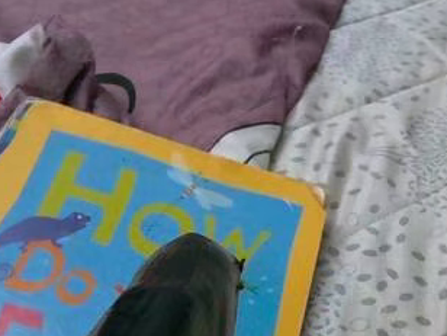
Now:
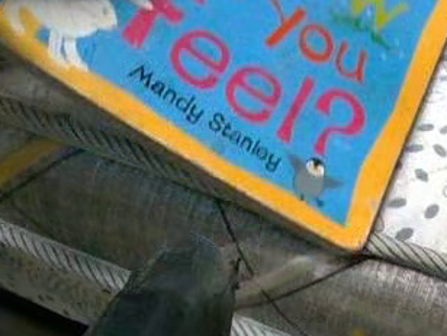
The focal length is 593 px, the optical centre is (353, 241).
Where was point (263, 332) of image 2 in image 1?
out of view
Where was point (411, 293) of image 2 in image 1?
out of view
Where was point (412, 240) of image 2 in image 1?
out of view
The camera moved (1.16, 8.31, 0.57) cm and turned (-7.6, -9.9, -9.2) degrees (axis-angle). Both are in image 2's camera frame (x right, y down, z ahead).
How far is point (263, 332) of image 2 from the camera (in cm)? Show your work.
In image 1: out of view, so can't triangulate
Estimated depth ≈ 29.7 cm
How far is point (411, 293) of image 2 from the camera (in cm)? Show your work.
In image 1: out of view, so can't triangulate
Estimated depth ≈ 25.6 cm
